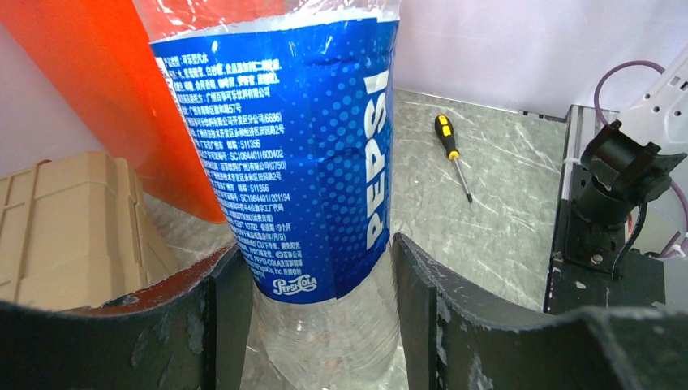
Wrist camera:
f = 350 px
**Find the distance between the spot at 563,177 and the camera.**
As far as I can tell, the spot at 563,177 is 559 mm from the camera.

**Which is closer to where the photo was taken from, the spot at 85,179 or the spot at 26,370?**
The spot at 85,179 and the spot at 26,370 differ in depth, and the closer of them is the spot at 26,370.

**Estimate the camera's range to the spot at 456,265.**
The range from the camera to the spot at 456,265 is 472 mm.

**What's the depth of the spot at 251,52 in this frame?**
The distance from the camera to the spot at 251,52 is 76 mm.

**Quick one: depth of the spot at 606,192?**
As far as I can tell, the spot at 606,192 is 449 mm from the camera.

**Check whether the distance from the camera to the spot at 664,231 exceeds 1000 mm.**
Nope.

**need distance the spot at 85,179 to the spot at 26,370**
Measured point to point, the spot at 85,179 and the spot at 26,370 are 338 mm apart.

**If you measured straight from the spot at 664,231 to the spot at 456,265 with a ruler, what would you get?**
The vector from the spot at 664,231 to the spot at 456,265 has a length of 298 mm.

